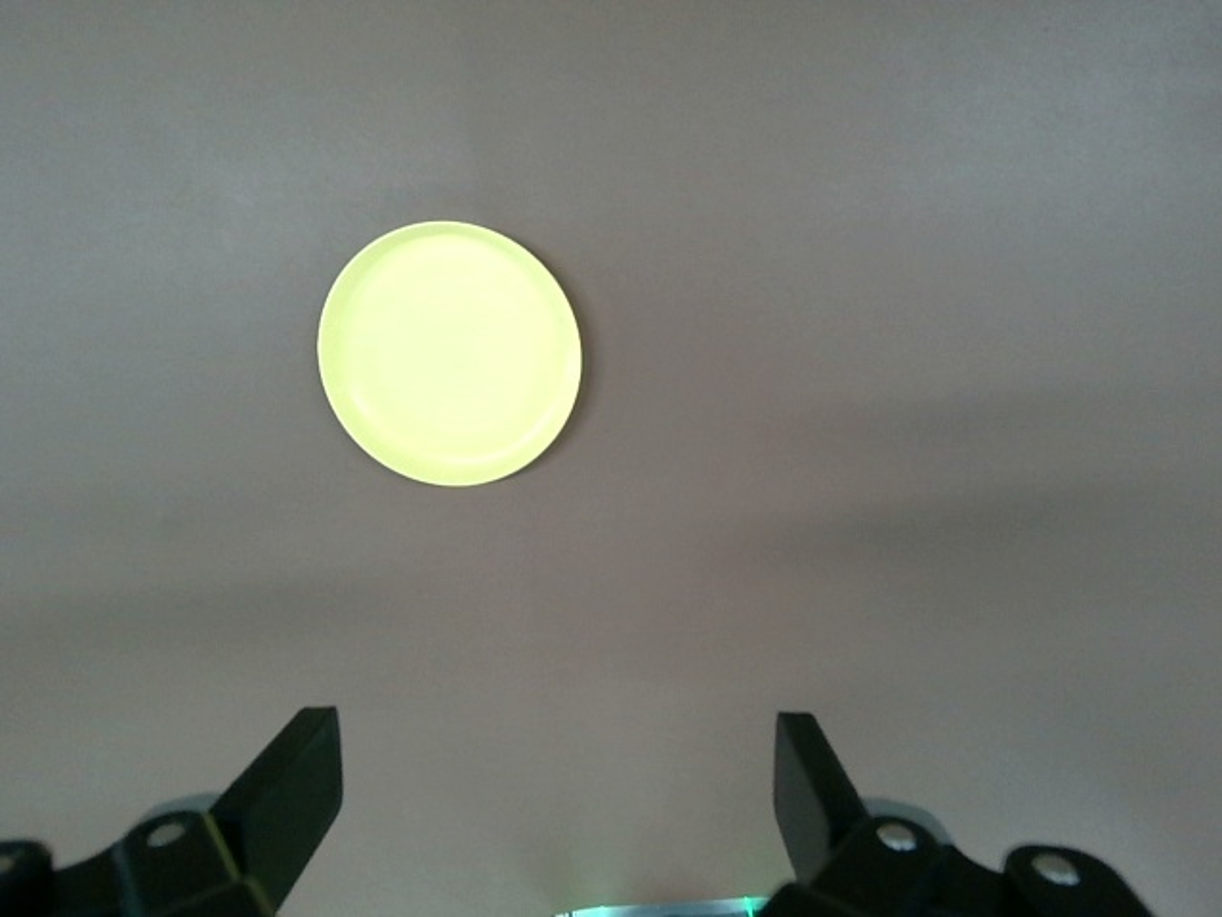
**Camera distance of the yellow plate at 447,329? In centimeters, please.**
52.6

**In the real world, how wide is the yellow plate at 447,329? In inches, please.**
7.3

